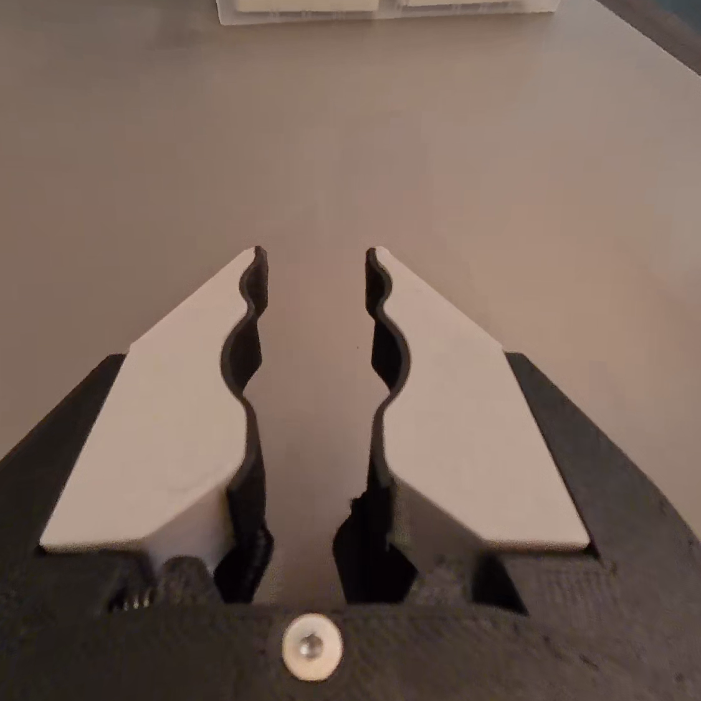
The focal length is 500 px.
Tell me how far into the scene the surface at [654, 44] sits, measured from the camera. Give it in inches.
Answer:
Close to 14.6 inches.
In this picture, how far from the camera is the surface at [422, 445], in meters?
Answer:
About 0.079 meters from the camera.
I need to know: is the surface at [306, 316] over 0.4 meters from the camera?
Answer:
no
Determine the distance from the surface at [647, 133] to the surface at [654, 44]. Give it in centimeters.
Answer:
Close to 12.2 centimeters.
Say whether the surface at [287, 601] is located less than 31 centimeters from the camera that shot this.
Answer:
yes
